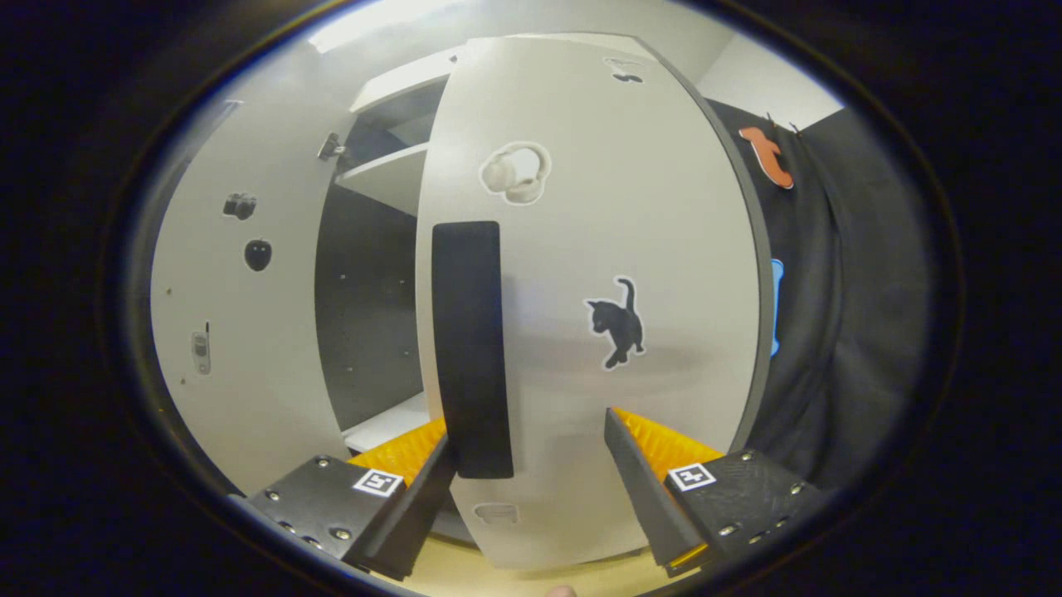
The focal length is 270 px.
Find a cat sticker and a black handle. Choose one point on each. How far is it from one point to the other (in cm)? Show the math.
Cat sticker: at (614, 317), depth: about 15.0 cm
Black handle: at (466, 245), depth: about 11.3 cm
Gap across the image: about 8.6 cm
Depth gap = 15.0 - 11.3 = 3.7 cm
Total distance = sqrt(gap across the image^2 + depth gap^2) = sqrt(8.6^2 + 3.7^2) = 9.4 cm
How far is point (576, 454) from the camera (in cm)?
14.9
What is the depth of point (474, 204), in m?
0.151
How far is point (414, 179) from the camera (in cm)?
34.4
